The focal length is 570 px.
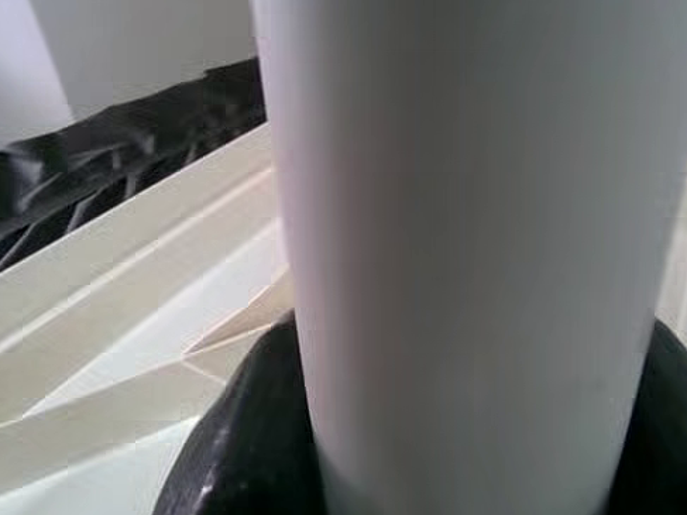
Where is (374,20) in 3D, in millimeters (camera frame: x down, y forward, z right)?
(-19, 45, 3)

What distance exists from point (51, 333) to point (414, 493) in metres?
0.215

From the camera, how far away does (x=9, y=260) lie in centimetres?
29.8

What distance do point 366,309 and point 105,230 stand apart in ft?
0.851

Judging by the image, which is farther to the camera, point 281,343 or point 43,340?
point 43,340

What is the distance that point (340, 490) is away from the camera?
0.064 meters

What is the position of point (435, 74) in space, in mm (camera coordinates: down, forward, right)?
(-15, 46, 8)

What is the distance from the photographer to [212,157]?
0.343 m

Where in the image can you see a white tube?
[484,212]

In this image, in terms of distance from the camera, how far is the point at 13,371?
8.75 inches

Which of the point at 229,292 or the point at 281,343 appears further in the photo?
the point at 229,292

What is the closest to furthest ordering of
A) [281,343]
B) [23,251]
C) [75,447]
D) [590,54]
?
[590,54], [281,343], [75,447], [23,251]

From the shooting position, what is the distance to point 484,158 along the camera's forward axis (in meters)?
0.048

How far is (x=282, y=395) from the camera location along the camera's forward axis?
6.4cm

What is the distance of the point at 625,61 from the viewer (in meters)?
0.045

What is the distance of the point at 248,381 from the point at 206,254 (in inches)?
8.95

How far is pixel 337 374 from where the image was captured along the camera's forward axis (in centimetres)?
5.7

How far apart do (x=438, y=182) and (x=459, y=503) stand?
3.2 cm
